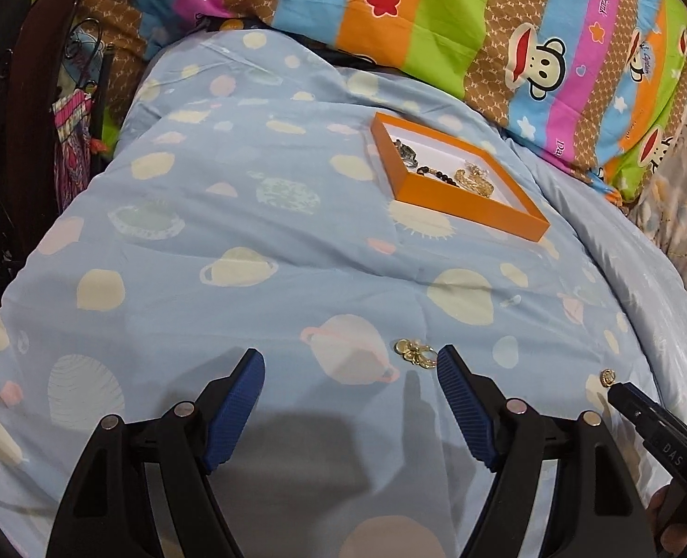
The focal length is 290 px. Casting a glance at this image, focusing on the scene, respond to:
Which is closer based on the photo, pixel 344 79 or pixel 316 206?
pixel 316 206

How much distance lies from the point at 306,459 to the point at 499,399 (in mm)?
79

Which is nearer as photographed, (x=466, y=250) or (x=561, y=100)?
(x=466, y=250)

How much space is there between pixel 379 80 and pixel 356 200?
370mm

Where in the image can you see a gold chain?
[477, 180]

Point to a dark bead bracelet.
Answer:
[437, 173]

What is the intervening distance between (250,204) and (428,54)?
500mm

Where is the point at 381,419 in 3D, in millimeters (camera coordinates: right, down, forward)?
(17, 66, 122)

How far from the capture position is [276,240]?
0.589ft

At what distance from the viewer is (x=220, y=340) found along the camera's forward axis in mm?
127

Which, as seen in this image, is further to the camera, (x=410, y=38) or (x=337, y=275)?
(x=410, y=38)

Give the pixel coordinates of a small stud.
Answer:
(607, 377)

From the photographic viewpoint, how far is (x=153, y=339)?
116 mm

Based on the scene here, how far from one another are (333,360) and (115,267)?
0.459 feet

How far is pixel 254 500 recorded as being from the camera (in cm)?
8.4

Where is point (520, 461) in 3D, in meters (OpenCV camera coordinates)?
(0.043, 0.045, 0.050)

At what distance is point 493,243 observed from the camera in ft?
0.84

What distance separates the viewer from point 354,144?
0.32 metres

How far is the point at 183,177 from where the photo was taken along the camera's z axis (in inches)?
7.95

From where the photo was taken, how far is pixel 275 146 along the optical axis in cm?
26.9

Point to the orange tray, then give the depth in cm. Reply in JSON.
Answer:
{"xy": [470, 208], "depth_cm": 26.2}
